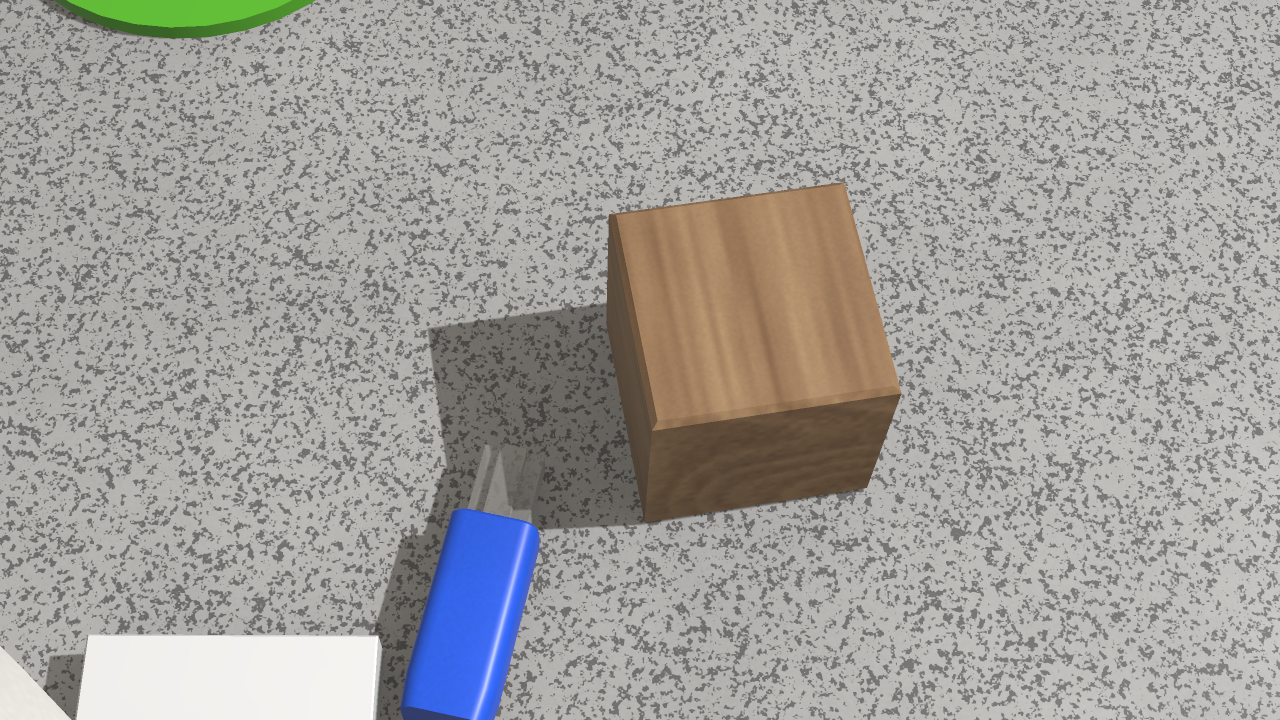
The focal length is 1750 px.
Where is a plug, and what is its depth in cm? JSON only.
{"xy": [477, 593], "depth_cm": 31.7}
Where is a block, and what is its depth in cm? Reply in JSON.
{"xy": [747, 350], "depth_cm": 30.7}
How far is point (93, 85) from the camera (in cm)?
38.3
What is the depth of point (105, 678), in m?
0.311
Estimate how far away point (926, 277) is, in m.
0.366
